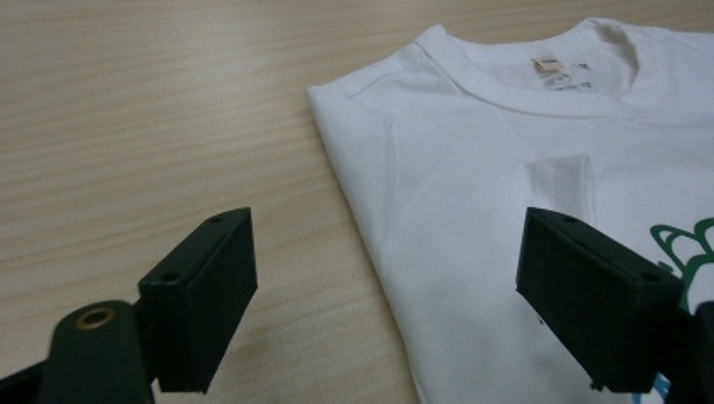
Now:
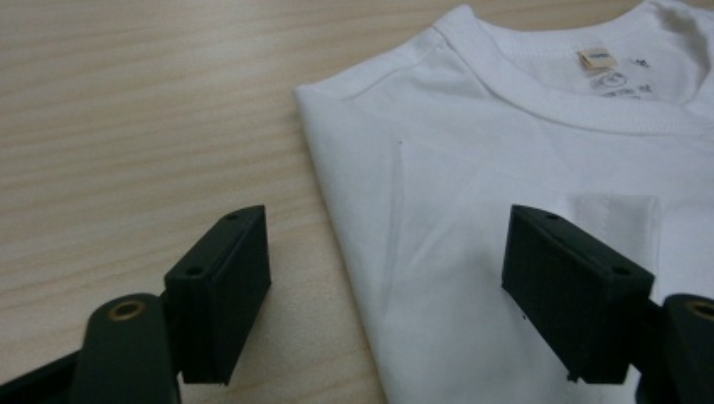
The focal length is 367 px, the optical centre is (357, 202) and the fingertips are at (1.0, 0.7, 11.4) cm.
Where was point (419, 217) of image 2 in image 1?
[408, 178]
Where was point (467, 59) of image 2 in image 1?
[442, 66]
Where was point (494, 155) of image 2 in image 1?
[466, 135]
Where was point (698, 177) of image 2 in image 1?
[628, 148]
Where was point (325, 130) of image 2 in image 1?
[333, 117]
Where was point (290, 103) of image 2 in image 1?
[302, 102]
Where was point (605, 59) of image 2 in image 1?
[554, 64]
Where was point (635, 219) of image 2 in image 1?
[573, 172]
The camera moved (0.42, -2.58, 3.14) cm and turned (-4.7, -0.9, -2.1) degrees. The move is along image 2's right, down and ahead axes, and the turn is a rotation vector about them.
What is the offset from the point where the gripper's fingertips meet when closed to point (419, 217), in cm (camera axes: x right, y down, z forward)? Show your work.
Same point in image 1: (408, 178)
Lens distortion: small
With the camera's turn undone = (408, 178) rotated by (4.7, 0.9, 2.1) degrees = (416, 149)
Parallax in y = 149 - 217 = -68 px
Pixels from centre = 149 - 202 = -53 px
Depth = (focal length * move down - pixels from centre * move ahead) / parallax = (367 * (-2.58) - (-53) * 3.14) / (-68) = (-946.86 - (-166.42)) / (-68) = -780.44 / (-68) = 11.5 cm
Right of the camera = (x - centre x) * depth / focal length = (419 - 357) * 11.5 / 367 = 1.9 cm
Down from the camera = (y - centre y) * depth / focal length = (217 - 202) * 11.5 / 367 = 0.5 cm
Offset = (right, down, depth) - fingertips = (1.9, 0.5, 11.5) - (1.0, 0.7, 11.4) = (0.9, -0.2, 0.1) cm
Between the fingers? yes
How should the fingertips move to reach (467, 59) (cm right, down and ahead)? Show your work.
Same point in image 1: (442, 66)
Lens distortion: small
With the camera's turn undone = (442, 66) rotated by (4.7, 0.9, 2.1) degrees = (457, 33)
Parallax in y = 33 - 59 = -26 px
Pixels from centre = 33 - 202 = -169 px
Depth = (focal length * move down - pixels from centre * move ahead) / parallax = (367 * (-2.58) - (-169) * 3.14) / (-26) = (-946.86 - (-530.66)) / (-26) = -416.2 / (-26) = 16.0 cm
Right of the camera = (x - centre x) * depth / focal length = (467 - 357) * 16.0 / 367 = 4.8 cm
Down from the camera = (y - centre y) * depth / focal length = (59 - 202) * 16.0 / 367 = -6.2 cm
Offset = (right, down, depth) - fingertips = (4.8, -6.2, 16.0) - (1.0, 0.7, 11.4) = (3.8, -6.9, 4.6) cm
Between the fingers? no
